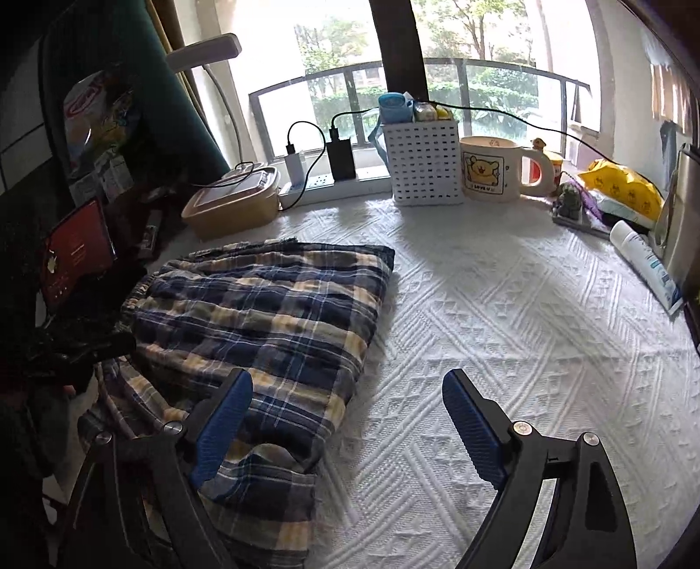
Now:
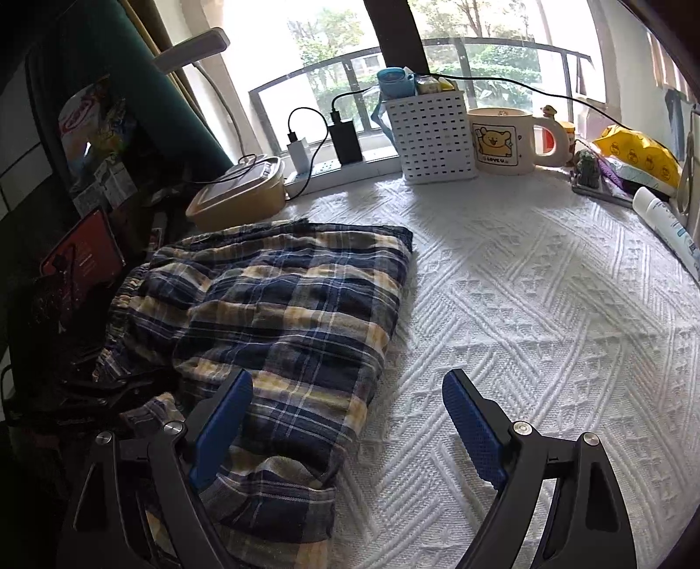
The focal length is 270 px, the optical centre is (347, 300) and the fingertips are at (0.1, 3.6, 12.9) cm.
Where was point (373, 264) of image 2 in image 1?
[353, 281]
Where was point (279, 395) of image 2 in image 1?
[266, 390]
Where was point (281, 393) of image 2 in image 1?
[269, 388]
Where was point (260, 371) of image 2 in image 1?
[250, 368]
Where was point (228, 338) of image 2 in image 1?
[218, 336]
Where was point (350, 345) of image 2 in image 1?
[330, 350]
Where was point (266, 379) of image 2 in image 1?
[254, 375]
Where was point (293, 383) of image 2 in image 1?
[279, 379]
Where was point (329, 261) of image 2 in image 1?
[314, 277]
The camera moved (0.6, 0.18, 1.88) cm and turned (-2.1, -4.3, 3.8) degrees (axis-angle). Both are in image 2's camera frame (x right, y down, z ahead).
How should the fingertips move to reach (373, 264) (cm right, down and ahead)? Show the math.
Same point in image 1: (353, 281)
Lens distortion: small
Corrected for the turn = (353, 281) rotated by (2.1, 4.3, -3.8) degrees = (372, 270)
Parallax in y = 270 - 264 = 6 px, too small to triangulate
Depth by eye ≈ 17.4 cm
Right of the camera = (x - centre x) · depth / focal length = (373 - 347) · 17.4 / 270 = 1.7 cm
Down from the camera = (y - centre y) · depth / focal length = (264 - 300) · 17.4 / 270 = -2.3 cm
From the fingertips = (right, down, depth) - fingertips = (1.7, -2.3, 17.4) - (0.1, 3.6, 12.9) = (1.6, -5.9, 4.5) cm
If I closed now, would that point be between the fingertips? no
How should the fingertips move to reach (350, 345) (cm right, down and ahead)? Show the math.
Same point in image 1: (330, 350)
Lens distortion: small
Corrected for the turn = (330, 350) rotated by (2.1, 4.3, -3.8) degrees = (353, 340)
Parallax in y = 340 - 345 = -5 px, too small to triangulate
Depth by eye ≈ 13.0 cm
Right of the camera = (x - centre x) · depth / focal length = (350 - 347) · 13.0 / 270 = 0.1 cm
Down from the camera = (y - centre y) · depth / focal length = (345 - 300) · 13.0 / 270 = 2.2 cm
From the fingertips = (right, down, depth) - fingertips = (0.1, 2.2, 13.0) - (0.1, 3.6, 12.9) = (0.0, -1.4, 0.1) cm
If I closed now, would that point be between the fingertips? maybe
